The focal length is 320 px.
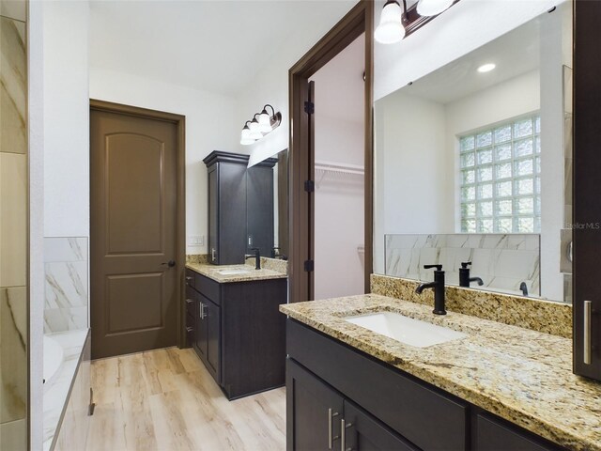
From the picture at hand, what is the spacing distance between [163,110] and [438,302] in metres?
3.17

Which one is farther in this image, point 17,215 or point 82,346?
point 82,346

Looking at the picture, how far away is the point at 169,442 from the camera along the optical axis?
1.80 m

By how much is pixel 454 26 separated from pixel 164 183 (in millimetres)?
2884

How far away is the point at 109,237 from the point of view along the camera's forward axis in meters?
3.03

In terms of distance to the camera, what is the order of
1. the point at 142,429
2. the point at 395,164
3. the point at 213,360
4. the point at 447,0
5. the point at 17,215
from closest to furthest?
the point at 17,215, the point at 447,0, the point at 395,164, the point at 142,429, the point at 213,360

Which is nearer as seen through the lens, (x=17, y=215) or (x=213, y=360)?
(x=17, y=215)

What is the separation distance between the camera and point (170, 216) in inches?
130

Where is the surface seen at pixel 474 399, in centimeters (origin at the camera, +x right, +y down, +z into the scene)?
(34, 34, 63)

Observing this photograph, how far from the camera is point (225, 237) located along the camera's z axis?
9.98 feet

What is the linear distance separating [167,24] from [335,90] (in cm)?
146

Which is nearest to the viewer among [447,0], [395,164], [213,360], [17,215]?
[17,215]

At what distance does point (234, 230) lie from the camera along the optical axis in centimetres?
307

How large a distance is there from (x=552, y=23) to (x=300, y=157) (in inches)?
64.5

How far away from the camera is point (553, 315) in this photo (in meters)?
0.94

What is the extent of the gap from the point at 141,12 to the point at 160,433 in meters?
2.76

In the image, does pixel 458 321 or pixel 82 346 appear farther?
pixel 82 346

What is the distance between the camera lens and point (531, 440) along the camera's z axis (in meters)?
0.56

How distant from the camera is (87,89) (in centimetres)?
217

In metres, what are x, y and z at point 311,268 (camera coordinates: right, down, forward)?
(0.08, 0.33, 2.44)

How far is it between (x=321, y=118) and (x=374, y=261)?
1.68 meters

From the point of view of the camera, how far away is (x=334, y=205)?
2916mm

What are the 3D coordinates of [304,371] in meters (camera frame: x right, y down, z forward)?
(0.02, 0.55, 1.21)
